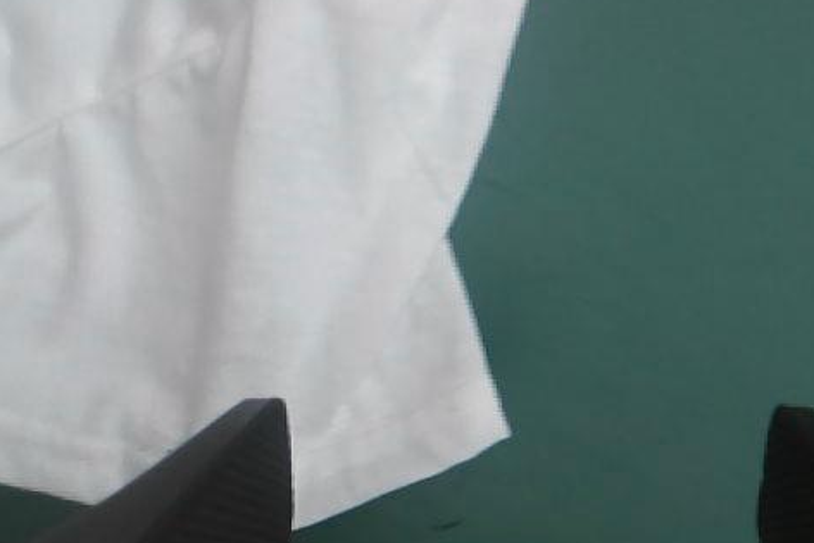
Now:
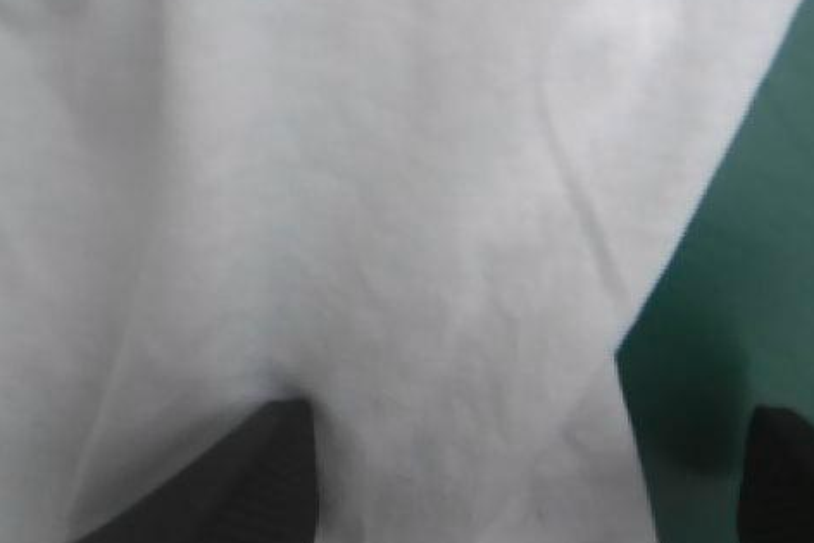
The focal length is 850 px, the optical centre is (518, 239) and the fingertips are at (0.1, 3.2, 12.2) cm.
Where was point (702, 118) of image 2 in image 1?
[475, 120]
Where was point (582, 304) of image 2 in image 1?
[427, 202]
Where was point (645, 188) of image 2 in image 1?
[453, 150]
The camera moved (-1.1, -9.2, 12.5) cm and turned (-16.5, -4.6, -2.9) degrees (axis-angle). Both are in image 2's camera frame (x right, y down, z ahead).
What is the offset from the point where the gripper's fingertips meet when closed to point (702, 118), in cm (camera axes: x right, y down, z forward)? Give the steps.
In image 1: (475, 120)
Lens distortion: small
With the camera's turn undone = (475, 120) rotated by (16.5, 4.6, 2.9) degrees = (556, -148)
Shift in y = -148 - 118 = -266 px
Pixels from centre = -148 - 239 = -387 px
Depth = (focal length * move down - pixels from centre * move ahead) / shift = (850 * (-9.2) - (-387) * 12.5) / (-266) = (-7820 - (-4837.5)) / (-266) = -2982.5 / (-266) = 11.2 cm
Right of the camera = (x - centre x) * depth / focal length = (702 - 518) * 11.2 / 850 = 2.4 cm
Down from the camera = (y - centre y) * depth / focal length = (118 - 239) * 11.2 / 850 = -1.6 cm
From the fingertips = (right, down, depth) - fingertips = (2.4, -1.6, 11.2) - (0.1, 3.2, 12.2) = (2.3, -4.8, -1.0) cm
Would closing now pinch that exact spot? no
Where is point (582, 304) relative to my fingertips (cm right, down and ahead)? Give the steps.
In image 1: (427, 202)
Lens distortion: small
With the camera's turn undone = (427, 202) rotated by (16.5, 4.6, 2.9) degrees = (501, -56)
Shift in y = -56 - 304 = -360 px
Pixels from centre = -56 - 239 = -295 px
Depth = (focal length * move down - pixels from centre * move ahead) / shift = (850 * (-9.2) - (-295) * 12.5) / (-360) = (-7820 - (-3687.5)) / (-360) = -4132.5 / (-360) = 11.5 cm
Right of the camera = (x - centre x) * depth / focal length = (582 - 518) * 11.5 / 850 = 0.9 cm
Down from the camera = (y - centre y) * depth / focal length = (304 - 239) * 11.5 / 850 = 0.9 cm
From the fingertips = (right, down, depth) - fingertips = (0.9, 0.9, 11.5) - (0.1, 3.2, 12.2) = (0.8, -2.3, -0.7) cm
Would closing now pinch that exact spot? no
